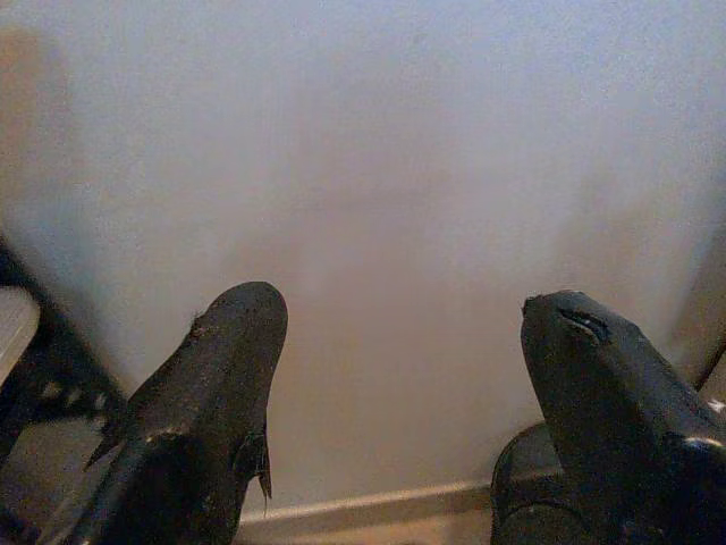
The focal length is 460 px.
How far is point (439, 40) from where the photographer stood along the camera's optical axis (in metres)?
0.367

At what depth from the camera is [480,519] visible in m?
0.858

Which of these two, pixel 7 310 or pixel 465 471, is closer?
pixel 7 310

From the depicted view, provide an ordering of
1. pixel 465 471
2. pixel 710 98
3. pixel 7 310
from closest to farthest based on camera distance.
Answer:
pixel 7 310, pixel 710 98, pixel 465 471

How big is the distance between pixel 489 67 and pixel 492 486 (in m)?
0.694

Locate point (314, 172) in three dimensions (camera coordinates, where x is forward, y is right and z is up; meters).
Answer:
(0.430, -0.049, 0.098)

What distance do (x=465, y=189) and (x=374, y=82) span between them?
141 mm

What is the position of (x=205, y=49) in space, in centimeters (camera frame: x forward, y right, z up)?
(35.2, -12.4, 17.6)

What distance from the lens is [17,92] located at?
1.177 feet

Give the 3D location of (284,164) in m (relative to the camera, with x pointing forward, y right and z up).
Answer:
(0.421, -0.076, 0.103)

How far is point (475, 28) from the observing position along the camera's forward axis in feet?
1.195

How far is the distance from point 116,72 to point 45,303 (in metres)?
0.225

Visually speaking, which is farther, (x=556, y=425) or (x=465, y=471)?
(x=465, y=471)

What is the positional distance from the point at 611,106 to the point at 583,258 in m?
0.179

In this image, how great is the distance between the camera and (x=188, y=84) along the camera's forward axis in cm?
36.8

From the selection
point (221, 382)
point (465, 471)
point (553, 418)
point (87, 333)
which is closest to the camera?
point (221, 382)

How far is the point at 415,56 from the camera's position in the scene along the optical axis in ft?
1.223

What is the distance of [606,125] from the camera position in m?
0.429

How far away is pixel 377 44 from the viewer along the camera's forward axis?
364 mm

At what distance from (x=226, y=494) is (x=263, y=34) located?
0.360 meters

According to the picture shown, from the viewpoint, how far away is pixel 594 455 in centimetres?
7.2

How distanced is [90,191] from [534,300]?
1.440ft

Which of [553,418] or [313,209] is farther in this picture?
[313,209]
